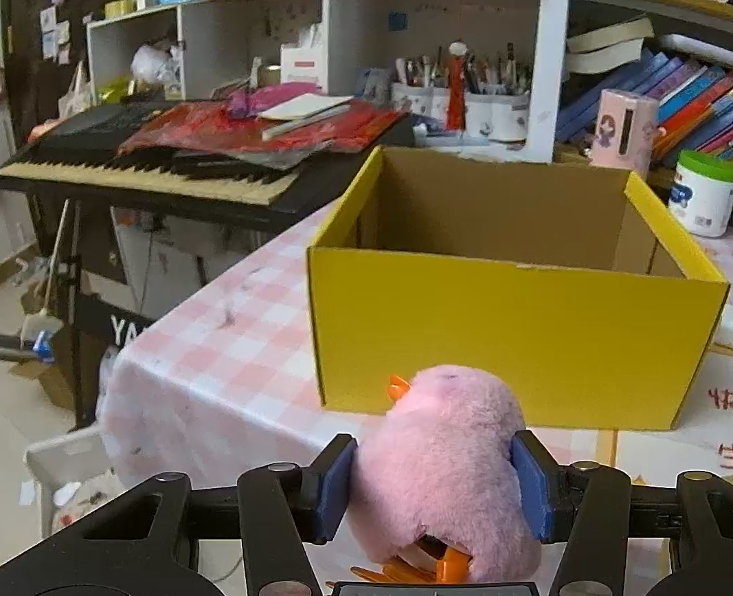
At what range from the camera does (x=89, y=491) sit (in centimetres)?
105.6

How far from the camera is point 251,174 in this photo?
2.282 feet

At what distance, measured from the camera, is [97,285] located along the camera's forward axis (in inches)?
76.71

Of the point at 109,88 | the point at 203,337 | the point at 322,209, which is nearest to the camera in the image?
the point at 203,337

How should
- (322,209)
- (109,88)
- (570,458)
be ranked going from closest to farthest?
(570,458)
(322,209)
(109,88)

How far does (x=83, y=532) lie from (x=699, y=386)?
1.325 ft

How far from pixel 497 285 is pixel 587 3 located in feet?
2.287

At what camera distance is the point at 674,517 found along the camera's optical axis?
79 millimetres

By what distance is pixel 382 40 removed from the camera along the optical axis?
39.93 inches

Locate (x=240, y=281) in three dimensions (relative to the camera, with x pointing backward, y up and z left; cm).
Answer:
(-48.4, 1.6, 12.1)

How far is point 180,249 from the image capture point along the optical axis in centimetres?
127.9

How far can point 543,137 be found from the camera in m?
0.711

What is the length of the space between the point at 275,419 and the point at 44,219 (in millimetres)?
2390

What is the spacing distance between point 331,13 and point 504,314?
2.593ft

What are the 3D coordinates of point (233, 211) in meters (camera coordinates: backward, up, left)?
(-0.658, 0.114, 0.177)

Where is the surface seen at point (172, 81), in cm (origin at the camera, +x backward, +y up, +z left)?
(-111.9, 52.7, 49.0)

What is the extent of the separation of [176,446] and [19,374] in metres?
1.182

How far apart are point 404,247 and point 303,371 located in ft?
0.592

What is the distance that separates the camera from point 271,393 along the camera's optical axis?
0.348 m

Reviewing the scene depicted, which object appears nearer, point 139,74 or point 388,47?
point 388,47

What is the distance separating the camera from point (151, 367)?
375 mm

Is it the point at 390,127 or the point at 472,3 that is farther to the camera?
the point at 472,3

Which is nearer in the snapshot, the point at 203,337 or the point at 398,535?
the point at 398,535
